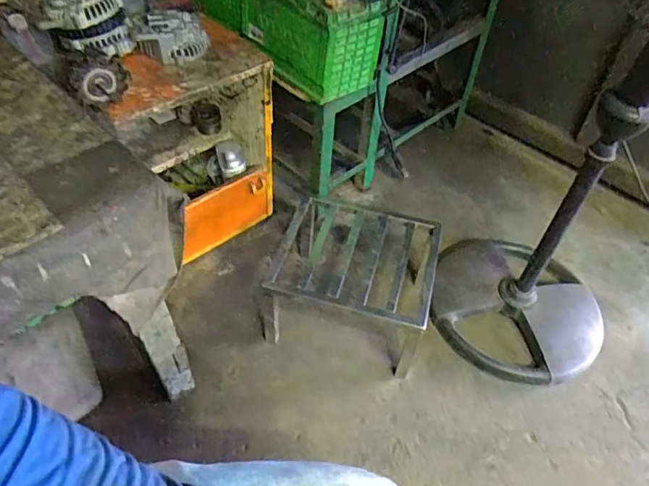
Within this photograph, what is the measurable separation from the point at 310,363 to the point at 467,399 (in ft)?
1.184

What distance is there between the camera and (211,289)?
1318 millimetres

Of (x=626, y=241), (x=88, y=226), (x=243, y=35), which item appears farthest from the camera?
(x=626, y=241)

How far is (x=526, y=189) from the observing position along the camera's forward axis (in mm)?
1660

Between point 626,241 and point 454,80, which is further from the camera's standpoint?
point 454,80

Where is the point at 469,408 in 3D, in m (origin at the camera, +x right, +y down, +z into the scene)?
(0.319, 0.365, 1.134)

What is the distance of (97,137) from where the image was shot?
31.89 inches

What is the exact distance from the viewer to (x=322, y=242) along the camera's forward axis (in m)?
1.351

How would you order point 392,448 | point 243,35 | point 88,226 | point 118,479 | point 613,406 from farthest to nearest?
point 243,35
point 613,406
point 392,448
point 88,226
point 118,479

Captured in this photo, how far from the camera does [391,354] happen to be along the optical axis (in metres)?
1.176

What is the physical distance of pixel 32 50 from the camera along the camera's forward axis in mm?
1015

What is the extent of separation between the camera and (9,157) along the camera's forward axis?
77.0 cm

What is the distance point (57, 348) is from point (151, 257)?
0.268 metres

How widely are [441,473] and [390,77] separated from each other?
3.040ft

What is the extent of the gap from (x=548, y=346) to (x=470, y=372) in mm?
192

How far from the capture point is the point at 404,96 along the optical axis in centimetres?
179.8

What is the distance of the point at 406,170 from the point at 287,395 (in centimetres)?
77.1

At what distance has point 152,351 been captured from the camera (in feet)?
3.116

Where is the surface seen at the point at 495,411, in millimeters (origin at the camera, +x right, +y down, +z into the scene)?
(373, 368, 1128)

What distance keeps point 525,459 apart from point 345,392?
0.395 metres

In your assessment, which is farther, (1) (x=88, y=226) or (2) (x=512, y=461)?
(2) (x=512, y=461)

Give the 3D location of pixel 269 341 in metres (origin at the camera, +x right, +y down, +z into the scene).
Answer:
(-0.126, 0.228, 1.191)

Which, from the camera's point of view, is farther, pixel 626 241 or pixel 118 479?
pixel 626 241
